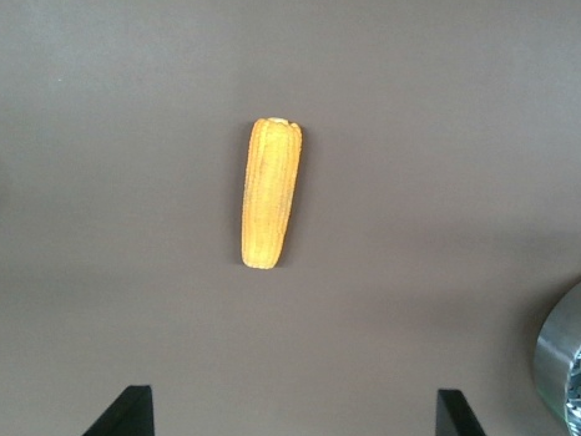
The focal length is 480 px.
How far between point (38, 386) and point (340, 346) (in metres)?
0.36

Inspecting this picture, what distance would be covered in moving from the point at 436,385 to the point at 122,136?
0.45 metres

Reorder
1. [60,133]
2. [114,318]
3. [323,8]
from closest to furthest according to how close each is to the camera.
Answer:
[323,8]
[60,133]
[114,318]

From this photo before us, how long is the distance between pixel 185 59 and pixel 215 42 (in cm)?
3.5

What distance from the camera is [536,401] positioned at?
559 millimetres

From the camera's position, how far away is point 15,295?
56.0 cm

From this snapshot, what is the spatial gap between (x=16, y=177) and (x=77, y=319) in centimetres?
16.8

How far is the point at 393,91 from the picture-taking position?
49.8cm

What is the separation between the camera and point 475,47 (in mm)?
485

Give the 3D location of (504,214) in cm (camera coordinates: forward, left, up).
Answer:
(51.7, -23.7, 0.3)

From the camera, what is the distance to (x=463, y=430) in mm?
118

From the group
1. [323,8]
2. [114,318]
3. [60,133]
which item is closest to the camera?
[323,8]

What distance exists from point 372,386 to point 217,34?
1.405 feet

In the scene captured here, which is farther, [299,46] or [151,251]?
[151,251]

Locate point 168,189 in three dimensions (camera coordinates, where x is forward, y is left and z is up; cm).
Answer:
(53.0, 12.9, 3.0)

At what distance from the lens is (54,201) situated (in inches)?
21.15

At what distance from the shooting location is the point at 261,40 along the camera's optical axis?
19.47 inches

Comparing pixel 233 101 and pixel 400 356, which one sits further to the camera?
pixel 400 356

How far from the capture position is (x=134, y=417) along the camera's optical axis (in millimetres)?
138

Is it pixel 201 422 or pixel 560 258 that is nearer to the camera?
pixel 560 258

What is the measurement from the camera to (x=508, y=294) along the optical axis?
534 millimetres

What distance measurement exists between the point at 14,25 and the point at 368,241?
422 mm

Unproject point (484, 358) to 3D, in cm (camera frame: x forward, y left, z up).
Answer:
(55.1, -23.0, -16.7)
